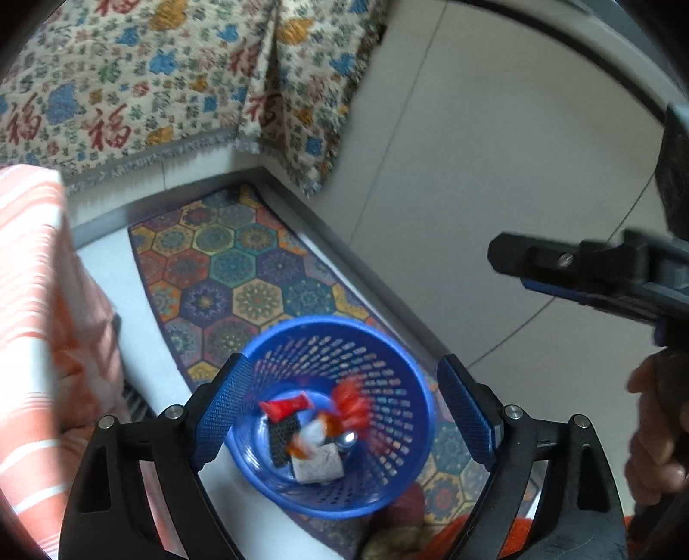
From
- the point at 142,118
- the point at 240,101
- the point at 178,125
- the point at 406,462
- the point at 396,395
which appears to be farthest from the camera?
the point at 240,101

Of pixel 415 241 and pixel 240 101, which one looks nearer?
pixel 415 241

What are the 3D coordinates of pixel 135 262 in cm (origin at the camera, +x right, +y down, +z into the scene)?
(-58.5, -6.3, 58.9)

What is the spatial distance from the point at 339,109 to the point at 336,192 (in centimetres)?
21.8

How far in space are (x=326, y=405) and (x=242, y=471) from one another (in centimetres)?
29.1

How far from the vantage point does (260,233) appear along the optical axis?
799mm

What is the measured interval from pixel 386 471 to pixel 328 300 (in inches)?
18.76

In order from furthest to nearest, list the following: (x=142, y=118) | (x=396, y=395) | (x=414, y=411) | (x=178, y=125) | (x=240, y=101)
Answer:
(x=240, y=101), (x=178, y=125), (x=142, y=118), (x=396, y=395), (x=414, y=411)

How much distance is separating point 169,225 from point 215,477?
720 millimetres

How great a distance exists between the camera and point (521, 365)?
0.445 metres

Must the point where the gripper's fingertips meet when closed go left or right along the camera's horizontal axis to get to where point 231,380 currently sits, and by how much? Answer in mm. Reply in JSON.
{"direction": "left", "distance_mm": 44}

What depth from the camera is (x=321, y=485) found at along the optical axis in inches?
15.36

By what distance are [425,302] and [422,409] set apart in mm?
307

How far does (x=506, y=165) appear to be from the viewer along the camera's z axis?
338 millimetres

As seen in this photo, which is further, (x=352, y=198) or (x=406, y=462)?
(x=352, y=198)

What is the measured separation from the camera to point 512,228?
37.6cm

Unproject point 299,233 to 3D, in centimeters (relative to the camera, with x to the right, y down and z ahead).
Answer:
(-13.6, -16.5, 84.6)

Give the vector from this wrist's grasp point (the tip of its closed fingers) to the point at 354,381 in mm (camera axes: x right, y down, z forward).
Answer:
(22, 140, 327)

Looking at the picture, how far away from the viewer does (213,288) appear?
62.9 centimetres

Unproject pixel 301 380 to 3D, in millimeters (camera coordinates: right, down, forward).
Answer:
(-78, 187, 491)

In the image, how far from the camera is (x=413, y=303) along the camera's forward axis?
0.618 metres

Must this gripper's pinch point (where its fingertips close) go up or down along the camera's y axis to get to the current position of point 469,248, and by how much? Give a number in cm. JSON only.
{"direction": "up", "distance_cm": 10.2}

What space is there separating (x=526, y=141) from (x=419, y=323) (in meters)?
0.472

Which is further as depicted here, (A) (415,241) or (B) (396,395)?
(A) (415,241)

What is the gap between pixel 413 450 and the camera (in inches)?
11.66

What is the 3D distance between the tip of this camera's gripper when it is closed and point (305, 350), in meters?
0.298

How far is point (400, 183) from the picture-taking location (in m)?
0.511
